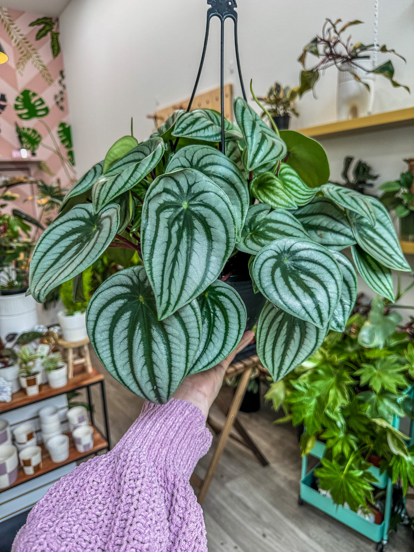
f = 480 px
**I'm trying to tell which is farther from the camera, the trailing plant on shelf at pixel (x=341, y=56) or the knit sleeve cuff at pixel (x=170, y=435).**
The trailing plant on shelf is the farther one.

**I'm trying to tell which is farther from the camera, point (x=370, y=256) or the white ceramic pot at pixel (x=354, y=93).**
The white ceramic pot at pixel (x=354, y=93) is the farther one.

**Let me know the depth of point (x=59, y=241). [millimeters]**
I'd estimate 536 mm.

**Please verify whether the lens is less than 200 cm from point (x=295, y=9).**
yes

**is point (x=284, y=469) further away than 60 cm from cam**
yes

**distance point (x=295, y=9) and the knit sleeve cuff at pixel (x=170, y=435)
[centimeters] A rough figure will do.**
It comes to 119 cm.

